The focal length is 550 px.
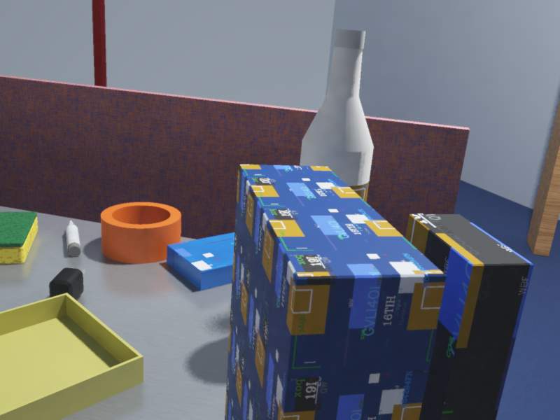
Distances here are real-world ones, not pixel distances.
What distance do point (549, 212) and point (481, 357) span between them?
2399 mm

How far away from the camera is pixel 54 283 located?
568 mm

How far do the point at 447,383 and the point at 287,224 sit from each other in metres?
0.171

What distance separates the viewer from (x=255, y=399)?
11.36 inches

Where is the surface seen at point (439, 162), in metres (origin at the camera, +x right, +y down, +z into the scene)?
(0.267, -0.080, 0.917)

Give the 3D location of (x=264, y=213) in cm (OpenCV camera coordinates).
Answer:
(-0.8, 0.2, 27.1)

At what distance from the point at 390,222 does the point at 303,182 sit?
26.17 inches

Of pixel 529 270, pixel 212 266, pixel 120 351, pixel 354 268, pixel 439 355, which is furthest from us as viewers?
pixel 212 266

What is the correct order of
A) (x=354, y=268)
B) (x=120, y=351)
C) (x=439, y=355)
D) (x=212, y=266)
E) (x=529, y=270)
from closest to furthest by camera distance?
(x=354, y=268) → (x=529, y=270) → (x=439, y=355) → (x=120, y=351) → (x=212, y=266)

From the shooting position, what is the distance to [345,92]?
550 mm

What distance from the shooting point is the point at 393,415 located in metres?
0.236

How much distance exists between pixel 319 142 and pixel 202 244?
0.773 ft

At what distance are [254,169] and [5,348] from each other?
316mm

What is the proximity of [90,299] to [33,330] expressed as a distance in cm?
8.0

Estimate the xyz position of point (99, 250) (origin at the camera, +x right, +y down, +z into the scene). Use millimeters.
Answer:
(-240, 53, 726)

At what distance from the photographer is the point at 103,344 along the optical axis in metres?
0.510

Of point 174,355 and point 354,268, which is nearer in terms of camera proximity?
point 354,268

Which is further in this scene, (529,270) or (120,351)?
(120,351)

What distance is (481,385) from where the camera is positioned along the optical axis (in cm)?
35.3

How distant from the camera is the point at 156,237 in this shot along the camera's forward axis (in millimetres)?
694

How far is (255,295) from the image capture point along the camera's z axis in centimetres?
29.3

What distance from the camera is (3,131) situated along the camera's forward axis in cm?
110.6
